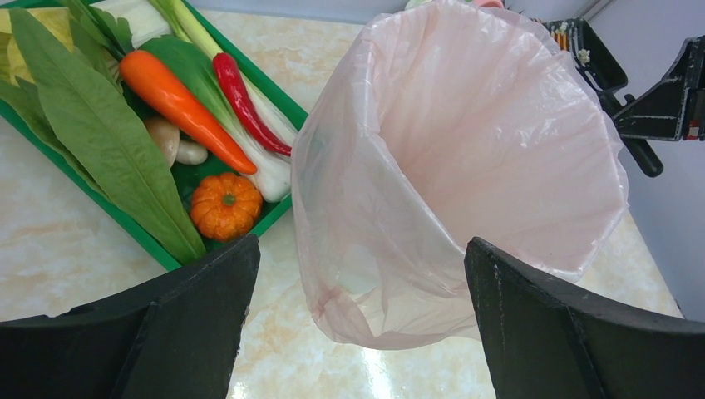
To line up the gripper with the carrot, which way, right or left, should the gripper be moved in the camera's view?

Left.

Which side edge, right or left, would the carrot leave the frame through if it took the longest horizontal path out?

Right.

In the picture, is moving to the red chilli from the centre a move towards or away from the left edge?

Towards.

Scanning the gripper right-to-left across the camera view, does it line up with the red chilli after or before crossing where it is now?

After.

